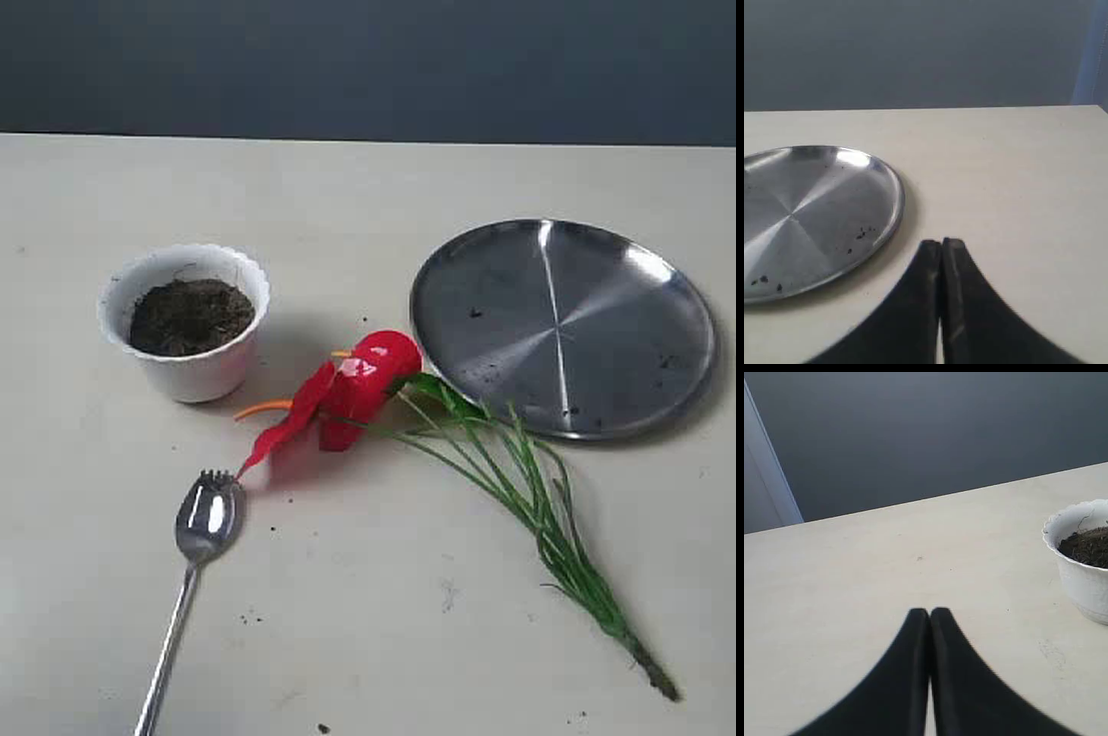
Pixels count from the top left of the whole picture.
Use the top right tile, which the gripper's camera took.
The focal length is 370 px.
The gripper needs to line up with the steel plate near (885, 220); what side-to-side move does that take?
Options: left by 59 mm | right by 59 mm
left by 59 mm
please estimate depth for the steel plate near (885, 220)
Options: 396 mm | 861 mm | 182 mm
396 mm
